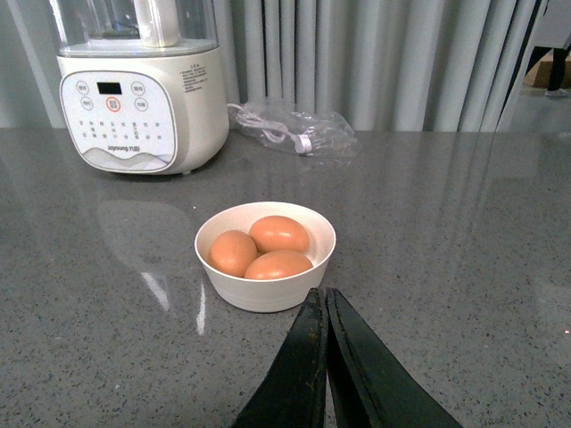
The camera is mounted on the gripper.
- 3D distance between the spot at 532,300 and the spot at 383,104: 51.8 cm
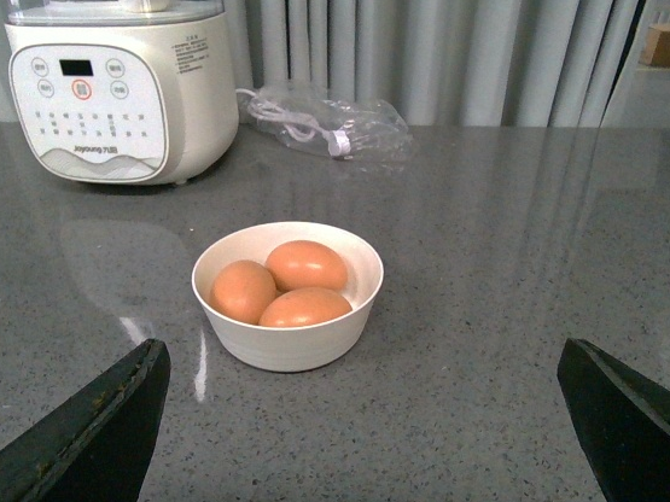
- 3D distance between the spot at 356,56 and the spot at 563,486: 60.0 cm
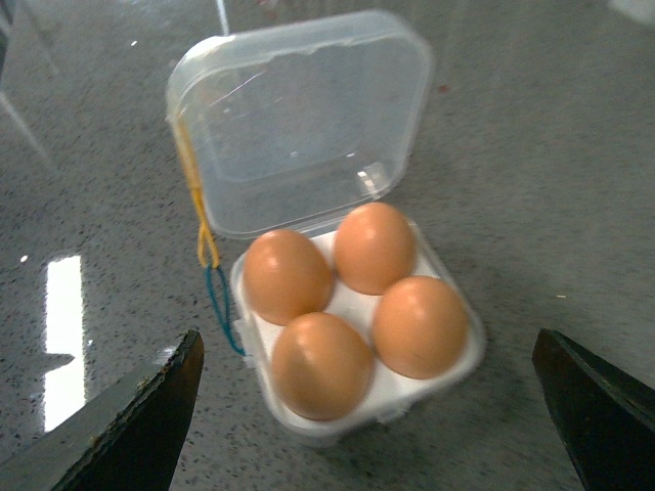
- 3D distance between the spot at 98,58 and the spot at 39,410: 36.1 cm
